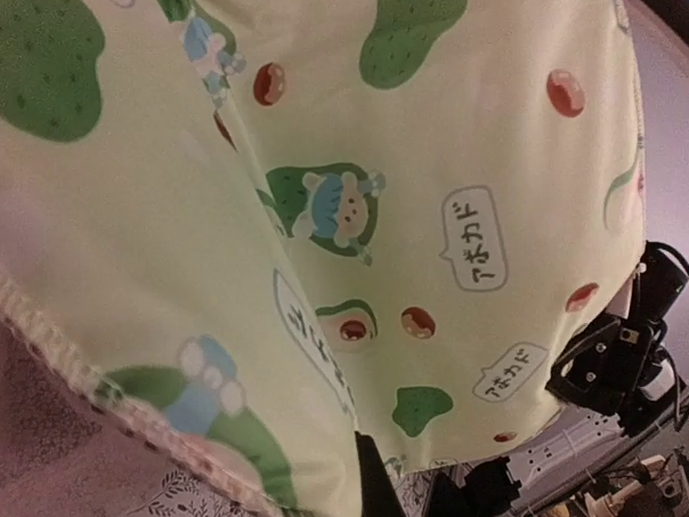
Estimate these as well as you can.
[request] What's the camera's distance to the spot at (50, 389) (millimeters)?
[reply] 193 mm
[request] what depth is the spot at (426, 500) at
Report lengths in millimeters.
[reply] 569 mm
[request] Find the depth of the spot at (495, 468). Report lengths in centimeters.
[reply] 51.1 cm
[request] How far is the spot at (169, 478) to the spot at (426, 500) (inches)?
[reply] 17.6 in
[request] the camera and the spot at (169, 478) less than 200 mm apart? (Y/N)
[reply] N
